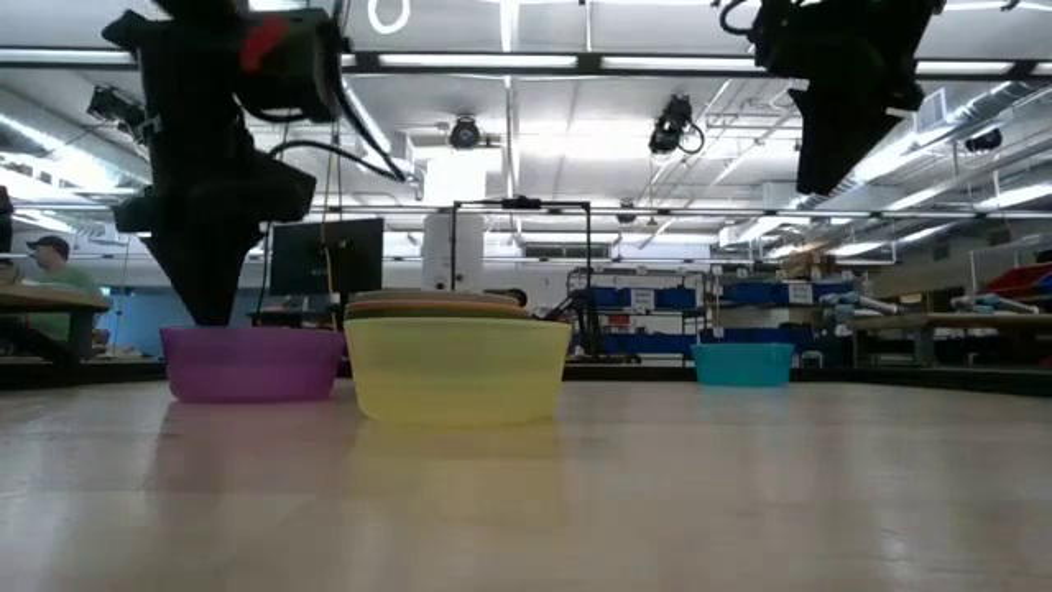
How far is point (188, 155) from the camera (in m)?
0.365
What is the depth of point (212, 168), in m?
0.373
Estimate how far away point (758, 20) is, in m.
0.402
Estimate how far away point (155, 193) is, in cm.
37.1
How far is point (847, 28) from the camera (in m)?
0.378
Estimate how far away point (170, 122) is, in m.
0.356
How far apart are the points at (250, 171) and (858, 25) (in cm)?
44.3
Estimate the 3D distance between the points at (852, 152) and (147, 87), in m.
0.519
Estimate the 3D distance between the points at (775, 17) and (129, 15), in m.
0.458
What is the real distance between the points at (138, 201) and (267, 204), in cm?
15.0
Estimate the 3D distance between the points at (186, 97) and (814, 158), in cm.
44.9
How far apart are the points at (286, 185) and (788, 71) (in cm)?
33.4
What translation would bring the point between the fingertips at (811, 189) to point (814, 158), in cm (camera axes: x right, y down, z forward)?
-1.3, -1.8, -2.9
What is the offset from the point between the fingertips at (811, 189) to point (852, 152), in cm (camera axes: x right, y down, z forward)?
2.8, -2.8, -0.8
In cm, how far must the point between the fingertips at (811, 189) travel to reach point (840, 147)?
5.1
